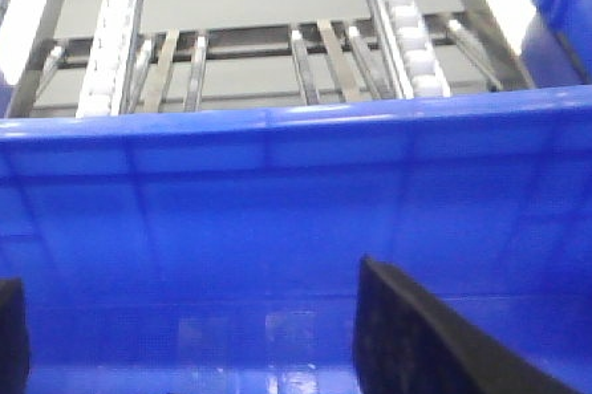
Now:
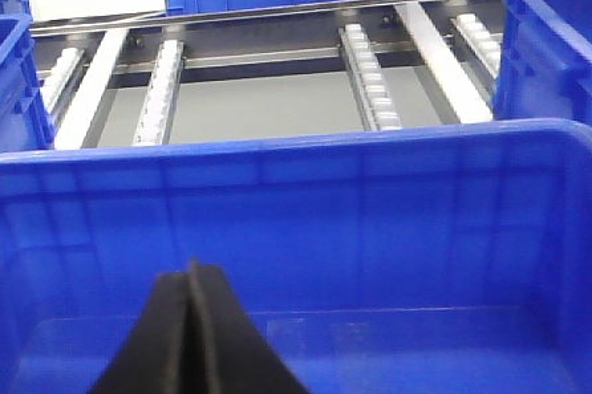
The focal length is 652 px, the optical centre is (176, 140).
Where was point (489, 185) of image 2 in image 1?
[581, 167]
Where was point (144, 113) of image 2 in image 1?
[105, 5]
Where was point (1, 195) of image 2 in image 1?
out of view
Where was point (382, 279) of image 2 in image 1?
[416, 268]
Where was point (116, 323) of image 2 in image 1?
[76, 314]
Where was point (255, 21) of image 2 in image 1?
out of view
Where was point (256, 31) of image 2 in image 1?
out of view
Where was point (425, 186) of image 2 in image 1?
[494, 169]
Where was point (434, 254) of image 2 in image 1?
[489, 243]
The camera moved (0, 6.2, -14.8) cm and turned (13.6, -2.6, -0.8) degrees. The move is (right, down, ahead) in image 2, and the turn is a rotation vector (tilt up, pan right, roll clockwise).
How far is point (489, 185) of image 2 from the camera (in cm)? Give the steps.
In image 1: (581, 167)
Lens distortion: small
Without the rotation = (581, 167) rotated by (-13.6, 2.6, 0.8) degrees = (640, 336)
Parallax in x = 640 - 489 = 151 px
Pixels from centre = 640 - 176 = 464 px
Depth = (focal length * move right - pixels from centre * move ahead) / parallax = (652 * 0 - 464 * (-14.8)) / 151 = (0 - (-6867.2)) / 151 = 6867.2 / 151 = 45.5 cm
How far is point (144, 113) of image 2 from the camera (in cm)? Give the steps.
In image 1: (105, 5)
Lens distortion: small
Without the rotation = (105, 5) rotated by (-13.6, 2.6, 0.8) degrees = (137, 161)
Parallax in y = 161 - 113 = 48 px
Pixels from centre = 161 - 140 = 21 px
Depth = (focal length * move down - pixels from centre * move ahead) / parallax = (652 * 6.2 - 21 * (-14.8)) / 48 = (4042.4 - (-310.8)) / 48 = 4353.2 / 48 = 90.7 cm
